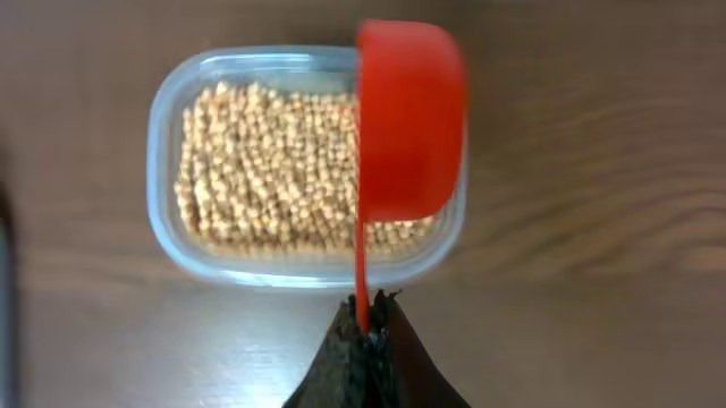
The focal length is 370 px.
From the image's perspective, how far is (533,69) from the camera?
0.861 feet

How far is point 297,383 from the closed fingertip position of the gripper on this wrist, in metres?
0.191

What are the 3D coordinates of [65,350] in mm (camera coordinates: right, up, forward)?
(-204, -103, 253)

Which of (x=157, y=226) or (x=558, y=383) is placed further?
(x=558, y=383)

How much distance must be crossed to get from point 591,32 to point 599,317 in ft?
0.677

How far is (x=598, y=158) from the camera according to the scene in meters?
0.263

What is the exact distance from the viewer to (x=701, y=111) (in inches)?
10.48

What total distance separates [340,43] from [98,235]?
21.5 centimetres

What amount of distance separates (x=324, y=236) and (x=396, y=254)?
0.040m

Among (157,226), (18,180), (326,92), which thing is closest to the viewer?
(157,226)

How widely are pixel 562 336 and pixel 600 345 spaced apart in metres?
0.029

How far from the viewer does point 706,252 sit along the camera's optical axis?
0.265 meters

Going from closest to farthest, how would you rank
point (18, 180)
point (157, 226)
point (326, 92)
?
point (157, 226)
point (326, 92)
point (18, 180)

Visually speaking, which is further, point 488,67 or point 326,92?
point 488,67

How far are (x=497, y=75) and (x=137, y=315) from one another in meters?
0.304

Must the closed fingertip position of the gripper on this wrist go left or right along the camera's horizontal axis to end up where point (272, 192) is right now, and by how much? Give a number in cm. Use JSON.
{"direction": "left", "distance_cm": 4.8}

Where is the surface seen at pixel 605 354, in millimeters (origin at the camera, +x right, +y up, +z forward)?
(176, -109, 262)

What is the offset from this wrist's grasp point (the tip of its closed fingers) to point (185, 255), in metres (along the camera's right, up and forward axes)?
(-0.087, 0.008, 0.088)

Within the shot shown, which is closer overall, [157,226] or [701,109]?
[157,226]

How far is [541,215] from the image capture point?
0.262 metres

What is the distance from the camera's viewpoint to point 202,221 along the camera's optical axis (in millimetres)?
193

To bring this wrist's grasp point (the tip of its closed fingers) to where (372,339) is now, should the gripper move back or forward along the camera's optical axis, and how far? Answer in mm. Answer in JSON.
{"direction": "back", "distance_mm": 18}

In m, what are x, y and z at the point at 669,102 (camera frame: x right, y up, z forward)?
(0.226, 0.073, 0.265)

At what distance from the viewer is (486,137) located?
26.1cm

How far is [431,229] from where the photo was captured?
0.199 meters

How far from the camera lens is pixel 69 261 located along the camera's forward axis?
25.3 centimetres

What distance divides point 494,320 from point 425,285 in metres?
0.055
